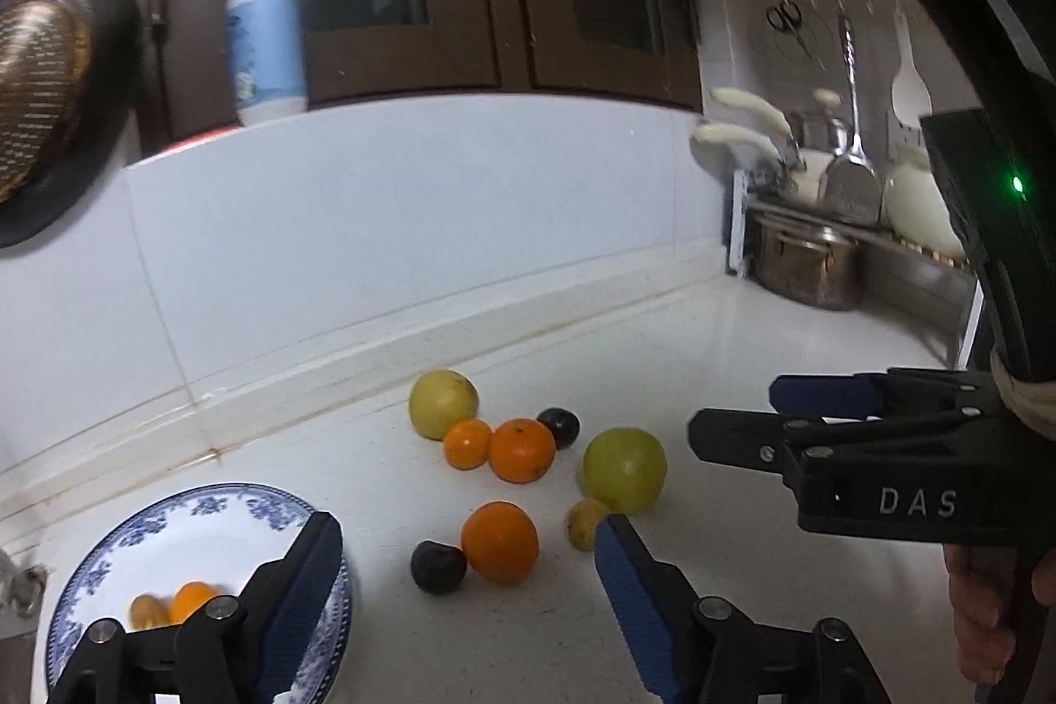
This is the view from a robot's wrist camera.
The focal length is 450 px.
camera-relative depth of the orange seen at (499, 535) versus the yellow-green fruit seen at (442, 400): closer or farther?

closer

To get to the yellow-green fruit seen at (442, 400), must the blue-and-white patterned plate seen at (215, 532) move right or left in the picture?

right

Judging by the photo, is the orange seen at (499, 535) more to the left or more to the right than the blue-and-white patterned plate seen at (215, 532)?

right

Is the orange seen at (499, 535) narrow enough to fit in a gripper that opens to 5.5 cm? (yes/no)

Yes

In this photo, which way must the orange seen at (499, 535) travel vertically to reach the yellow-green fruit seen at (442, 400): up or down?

up

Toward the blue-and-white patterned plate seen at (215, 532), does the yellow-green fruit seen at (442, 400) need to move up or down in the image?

down

